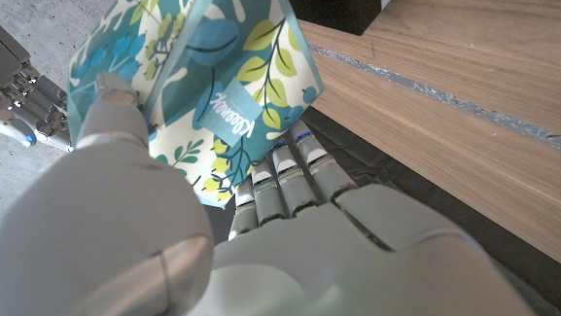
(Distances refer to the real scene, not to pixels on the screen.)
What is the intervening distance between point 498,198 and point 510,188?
0.156ft

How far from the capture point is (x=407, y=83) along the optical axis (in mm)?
304

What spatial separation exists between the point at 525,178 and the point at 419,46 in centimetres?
19.4

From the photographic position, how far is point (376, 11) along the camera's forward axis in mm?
171

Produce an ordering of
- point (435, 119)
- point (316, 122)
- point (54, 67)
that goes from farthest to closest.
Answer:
point (54, 67), point (316, 122), point (435, 119)

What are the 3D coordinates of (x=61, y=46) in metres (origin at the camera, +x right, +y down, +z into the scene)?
(-0.817, -0.383, 0.779)

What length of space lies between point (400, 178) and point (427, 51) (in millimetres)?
320

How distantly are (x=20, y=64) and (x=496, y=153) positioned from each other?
575 mm

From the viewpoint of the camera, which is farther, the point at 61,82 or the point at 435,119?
the point at 61,82

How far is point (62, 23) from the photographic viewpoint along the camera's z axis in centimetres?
74.8

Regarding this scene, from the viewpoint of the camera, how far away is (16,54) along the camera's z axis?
0.790ft

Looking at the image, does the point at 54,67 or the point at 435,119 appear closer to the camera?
the point at 435,119

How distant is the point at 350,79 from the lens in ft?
1.333

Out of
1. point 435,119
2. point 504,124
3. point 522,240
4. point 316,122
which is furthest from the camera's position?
point 316,122

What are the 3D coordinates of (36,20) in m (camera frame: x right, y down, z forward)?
(-0.835, -0.430, 0.712)

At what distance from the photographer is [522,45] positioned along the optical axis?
18.2 cm

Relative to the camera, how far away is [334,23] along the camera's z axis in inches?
7.33

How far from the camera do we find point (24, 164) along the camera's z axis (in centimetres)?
89.0

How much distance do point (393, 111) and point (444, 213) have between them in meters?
0.231

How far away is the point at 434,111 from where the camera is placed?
1.005 ft

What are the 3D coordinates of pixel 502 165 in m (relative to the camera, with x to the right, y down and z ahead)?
(0.274, 0.010, 0.288)

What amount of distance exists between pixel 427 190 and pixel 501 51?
0.339 meters
